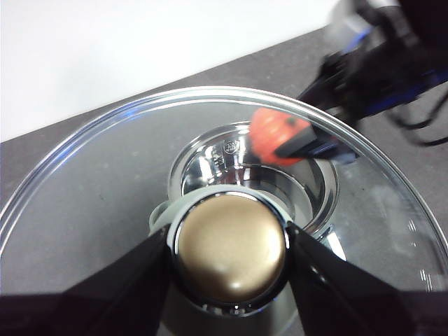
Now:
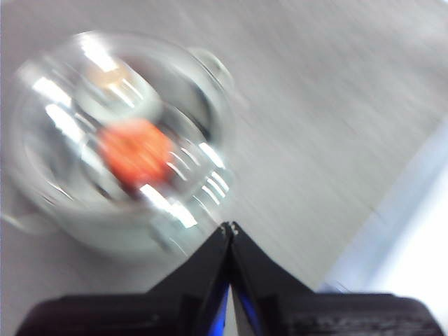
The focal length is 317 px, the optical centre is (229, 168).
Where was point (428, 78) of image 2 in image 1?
out of view
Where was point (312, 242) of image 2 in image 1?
hidden
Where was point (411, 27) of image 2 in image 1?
out of view
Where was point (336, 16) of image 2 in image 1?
out of view
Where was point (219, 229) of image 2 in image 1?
on the gripper
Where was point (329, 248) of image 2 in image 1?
hidden
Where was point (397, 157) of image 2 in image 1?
out of view
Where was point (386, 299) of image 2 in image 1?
on the gripper
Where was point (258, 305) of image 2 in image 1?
on the gripper
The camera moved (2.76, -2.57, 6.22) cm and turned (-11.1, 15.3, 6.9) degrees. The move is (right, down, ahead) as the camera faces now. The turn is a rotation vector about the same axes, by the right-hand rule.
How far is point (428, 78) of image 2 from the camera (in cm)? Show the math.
In image 1: out of view, so can't triangulate
Estimated depth ≈ 66.9 cm
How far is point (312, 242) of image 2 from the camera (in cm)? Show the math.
In image 1: hidden, so can't triangulate
Estimated depth ≈ 46.8 cm
